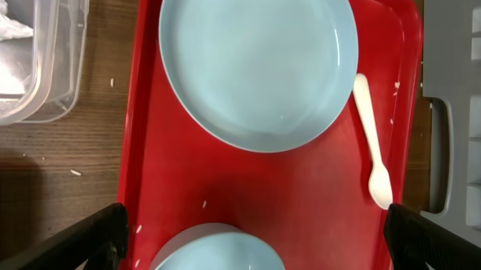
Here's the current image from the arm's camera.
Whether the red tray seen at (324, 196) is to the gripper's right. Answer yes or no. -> yes
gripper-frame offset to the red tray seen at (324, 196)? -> Measured from the fingertips in the gripper's own frame, the red tray seen at (324, 196) lies 2.8 inches to the right, 4.8 inches down and 5.9 inches forward.
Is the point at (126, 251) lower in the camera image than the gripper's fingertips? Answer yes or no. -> Yes.
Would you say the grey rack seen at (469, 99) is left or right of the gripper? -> I'm going with right.
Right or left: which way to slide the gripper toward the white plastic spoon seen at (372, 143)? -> Looks like right.
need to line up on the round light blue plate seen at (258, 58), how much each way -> The move is 0.0 inches to the right and 0.8 inches up.
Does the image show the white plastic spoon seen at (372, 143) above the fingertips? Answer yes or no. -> Yes.
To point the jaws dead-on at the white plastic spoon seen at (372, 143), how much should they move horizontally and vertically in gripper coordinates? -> To line the gripper up with the white plastic spoon seen at (372, 143) in its own frame, it should move 5.0 inches to the right and 3.0 inches down.
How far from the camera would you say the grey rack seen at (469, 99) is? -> Somewhere near 11.5 inches.
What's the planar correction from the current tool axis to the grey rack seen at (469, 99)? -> To line the gripper up with the grey rack seen at (469, 99) in its own frame, it should move 9.3 inches to the right and 1.2 inches down.
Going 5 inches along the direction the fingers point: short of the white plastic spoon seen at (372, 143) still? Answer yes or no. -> yes
